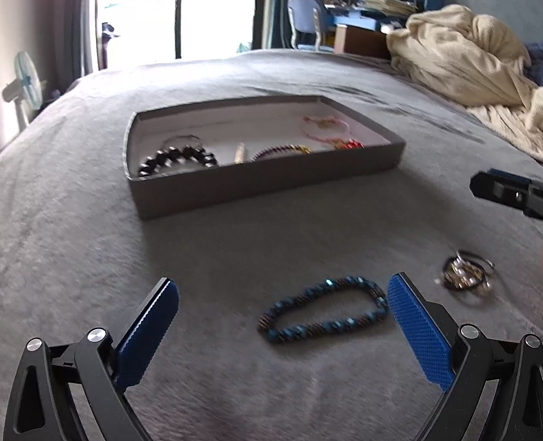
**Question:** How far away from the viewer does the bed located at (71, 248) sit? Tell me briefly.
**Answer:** It's 154 millimetres away.

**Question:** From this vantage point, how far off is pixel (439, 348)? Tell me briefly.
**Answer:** Estimated at 61 millimetres.

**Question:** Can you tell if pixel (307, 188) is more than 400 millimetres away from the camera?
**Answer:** no

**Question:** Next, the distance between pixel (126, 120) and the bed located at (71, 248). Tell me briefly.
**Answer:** ~292 millimetres

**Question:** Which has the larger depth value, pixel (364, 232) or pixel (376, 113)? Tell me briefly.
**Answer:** Looks like pixel (376, 113).

